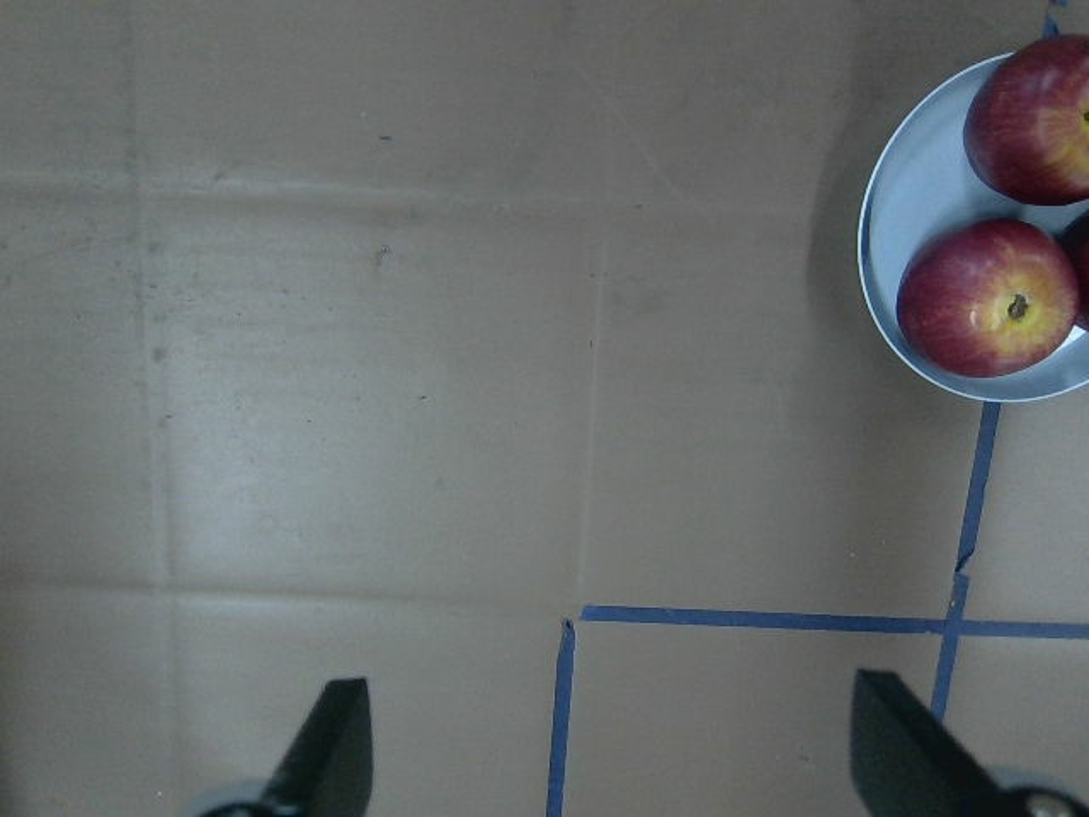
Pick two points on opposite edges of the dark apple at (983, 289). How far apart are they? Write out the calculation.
Actual size ≈ 7.4 cm
Endpoints: (963, 229), (1011, 371)
Size in the image = √((1011 − 963)² + (371 − 229)²) = 150 px
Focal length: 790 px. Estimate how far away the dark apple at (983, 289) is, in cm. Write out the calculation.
Distance from the camera = focal length × actual size / size in the image = 790 × 7.4 / 150 = 39.0 cm
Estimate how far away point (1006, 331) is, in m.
0.377
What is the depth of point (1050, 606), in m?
0.483
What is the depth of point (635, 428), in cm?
45.5
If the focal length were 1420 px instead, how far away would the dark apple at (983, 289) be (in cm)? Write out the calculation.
Distance from the camera = focal length × actual size / size in the image = 1420 × 7.4 / 150 = 70.1 cm
